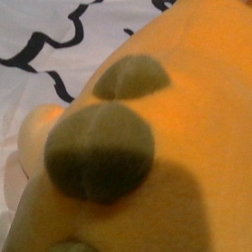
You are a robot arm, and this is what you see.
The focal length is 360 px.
which farther the spot at pixel column 230, row 74 vs the spot at pixel column 120, row 133 ... The spot at pixel column 230, row 74.
distance camera to the toy at column 211, row 117 ... 8.9 cm.
the spot at pixel column 148, row 158 distance to camera ... 7.3 cm.
